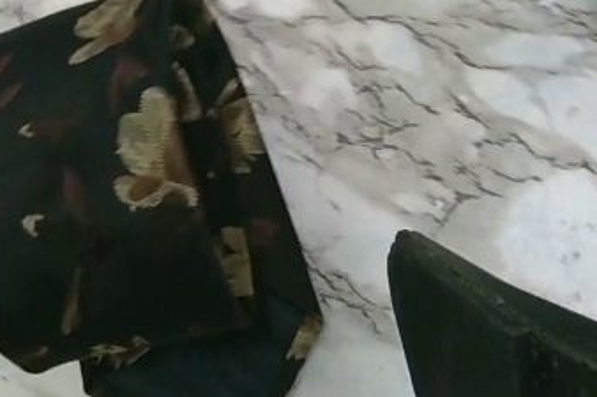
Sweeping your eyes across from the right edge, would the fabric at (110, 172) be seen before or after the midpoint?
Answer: after
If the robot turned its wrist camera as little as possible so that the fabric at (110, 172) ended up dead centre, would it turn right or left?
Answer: left
